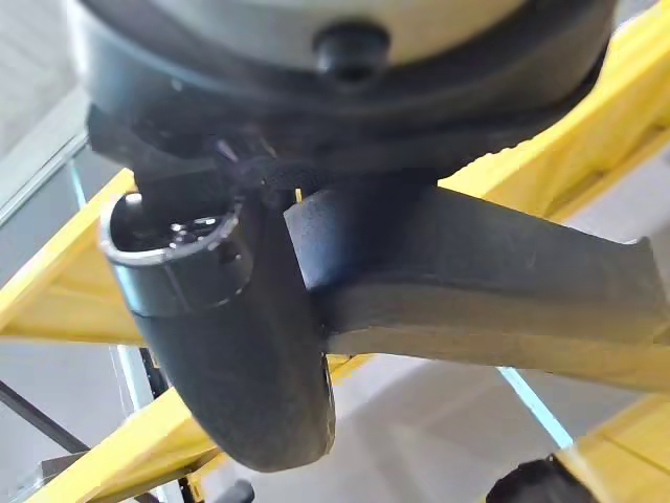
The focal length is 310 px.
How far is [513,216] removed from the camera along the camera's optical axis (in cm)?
10.6

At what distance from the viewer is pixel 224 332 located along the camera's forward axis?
75 millimetres

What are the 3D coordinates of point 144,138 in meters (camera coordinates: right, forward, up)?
(-0.036, 0.060, 0.024)

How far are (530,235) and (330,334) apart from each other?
74 mm

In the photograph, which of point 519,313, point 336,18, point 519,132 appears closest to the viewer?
point 336,18

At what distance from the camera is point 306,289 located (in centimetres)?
9.1

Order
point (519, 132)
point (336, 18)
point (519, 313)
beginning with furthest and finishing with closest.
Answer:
point (519, 313) > point (519, 132) > point (336, 18)

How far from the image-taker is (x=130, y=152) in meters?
0.063

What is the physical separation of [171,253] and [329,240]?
1.80 inches

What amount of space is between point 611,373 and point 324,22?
180 millimetres

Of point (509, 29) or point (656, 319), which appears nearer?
point (509, 29)

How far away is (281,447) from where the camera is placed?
0.100 m

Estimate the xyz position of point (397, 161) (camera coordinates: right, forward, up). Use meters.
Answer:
(0.015, 0.075, 0.024)

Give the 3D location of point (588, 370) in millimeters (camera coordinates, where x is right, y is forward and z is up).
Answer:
(111, 138, -47)

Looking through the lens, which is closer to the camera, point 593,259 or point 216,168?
point 216,168

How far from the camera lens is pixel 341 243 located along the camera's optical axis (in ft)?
0.310

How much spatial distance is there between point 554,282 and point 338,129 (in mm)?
87

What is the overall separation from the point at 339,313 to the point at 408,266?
0.025m

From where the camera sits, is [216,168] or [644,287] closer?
[216,168]

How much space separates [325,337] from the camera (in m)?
0.101

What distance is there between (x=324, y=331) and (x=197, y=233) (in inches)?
1.97

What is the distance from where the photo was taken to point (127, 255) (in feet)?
0.211

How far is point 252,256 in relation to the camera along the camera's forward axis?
0.232 ft
